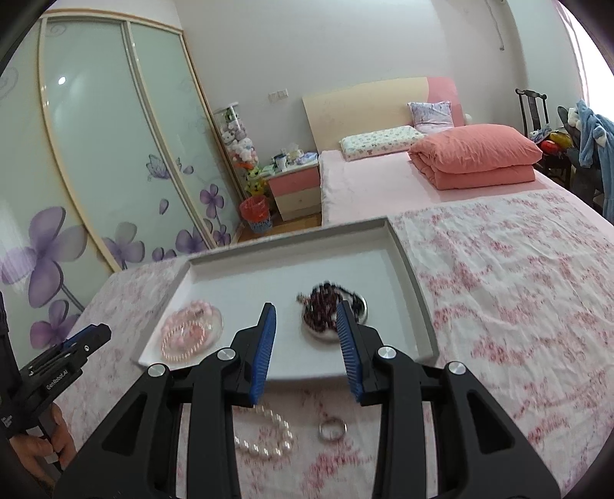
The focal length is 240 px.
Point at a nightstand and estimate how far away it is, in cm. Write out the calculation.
Position in the image: (295, 187)
Edges: (291, 166), (305, 216)
Apparent span = √((305 − 291)² + (216 − 166)²) = 52 px
Physical span ≈ 46.8 cm
Depth = focal length × physical span / apparent span = 240 × 46.8 / 52 = 216.0 cm
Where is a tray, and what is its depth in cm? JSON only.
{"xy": [363, 257], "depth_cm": 30.6}
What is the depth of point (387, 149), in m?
1.595
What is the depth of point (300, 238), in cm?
34.2
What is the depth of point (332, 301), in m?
0.247
